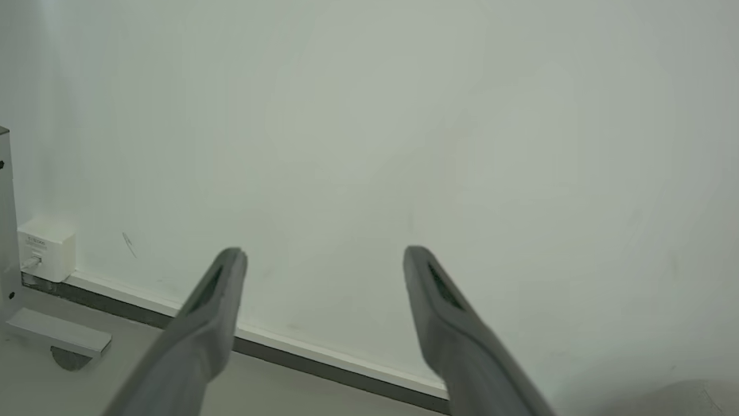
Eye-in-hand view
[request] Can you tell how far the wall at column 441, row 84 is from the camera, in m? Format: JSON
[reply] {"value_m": 0.571}
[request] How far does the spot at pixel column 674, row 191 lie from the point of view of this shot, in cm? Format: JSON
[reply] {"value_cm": 63.4}
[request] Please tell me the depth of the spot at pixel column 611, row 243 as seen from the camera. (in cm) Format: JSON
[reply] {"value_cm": 66.6}
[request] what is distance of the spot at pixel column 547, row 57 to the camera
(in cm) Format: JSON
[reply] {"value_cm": 56.2}
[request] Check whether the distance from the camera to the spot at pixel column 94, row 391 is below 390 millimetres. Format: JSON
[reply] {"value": false}
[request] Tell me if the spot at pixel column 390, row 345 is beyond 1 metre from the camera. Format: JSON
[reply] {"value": false}
